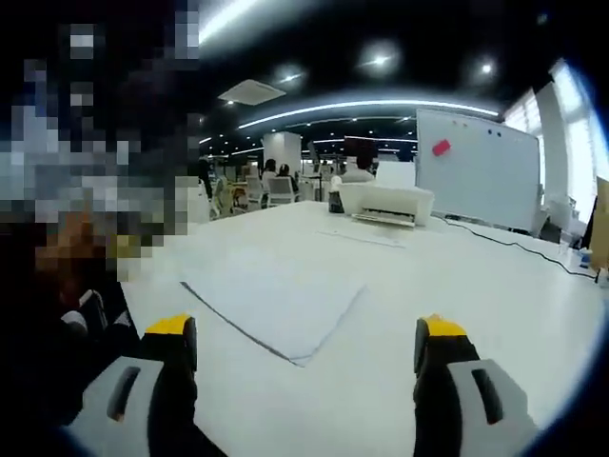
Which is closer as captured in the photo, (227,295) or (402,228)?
(227,295)

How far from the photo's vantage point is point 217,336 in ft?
0.693

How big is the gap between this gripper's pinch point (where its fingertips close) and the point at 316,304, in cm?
17.0

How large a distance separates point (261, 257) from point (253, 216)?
471 mm

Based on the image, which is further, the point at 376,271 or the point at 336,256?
the point at 336,256

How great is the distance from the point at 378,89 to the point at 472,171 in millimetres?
3055

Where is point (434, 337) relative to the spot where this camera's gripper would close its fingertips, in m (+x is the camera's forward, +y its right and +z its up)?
(-0.057, 0.050, 0.005)

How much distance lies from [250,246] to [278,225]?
228 millimetres

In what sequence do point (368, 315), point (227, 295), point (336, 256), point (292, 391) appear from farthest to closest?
point (336, 256), point (227, 295), point (368, 315), point (292, 391)

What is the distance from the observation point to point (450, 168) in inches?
33.24

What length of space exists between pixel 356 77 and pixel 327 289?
138.64 inches

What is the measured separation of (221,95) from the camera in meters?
2.704

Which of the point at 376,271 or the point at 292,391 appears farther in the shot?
the point at 376,271

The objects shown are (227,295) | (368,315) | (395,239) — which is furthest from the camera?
(395,239)

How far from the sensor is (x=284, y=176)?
3107 mm

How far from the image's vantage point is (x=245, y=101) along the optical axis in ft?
10.122

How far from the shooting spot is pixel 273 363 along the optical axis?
181mm

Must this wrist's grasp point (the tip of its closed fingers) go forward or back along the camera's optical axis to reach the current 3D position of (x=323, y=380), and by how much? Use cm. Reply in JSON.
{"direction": "forward", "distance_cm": 3.1}

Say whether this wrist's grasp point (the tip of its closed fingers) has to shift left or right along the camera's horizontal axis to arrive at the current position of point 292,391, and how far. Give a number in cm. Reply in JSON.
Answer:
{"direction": "left", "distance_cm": 2.3}

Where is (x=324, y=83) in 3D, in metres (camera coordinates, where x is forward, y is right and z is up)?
(2.760, 0.321, 2.549)

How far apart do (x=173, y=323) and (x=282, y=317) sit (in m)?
0.193

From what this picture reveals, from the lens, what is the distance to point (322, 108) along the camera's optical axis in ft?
12.282

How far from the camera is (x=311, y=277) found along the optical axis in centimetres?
36.8

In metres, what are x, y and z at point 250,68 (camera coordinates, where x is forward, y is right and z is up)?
(2.154, -0.808, 2.415)

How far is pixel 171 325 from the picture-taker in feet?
0.260

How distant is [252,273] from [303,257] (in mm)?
129

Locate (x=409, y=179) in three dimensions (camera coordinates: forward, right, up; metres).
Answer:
(0.930, 0.548, 0.272)
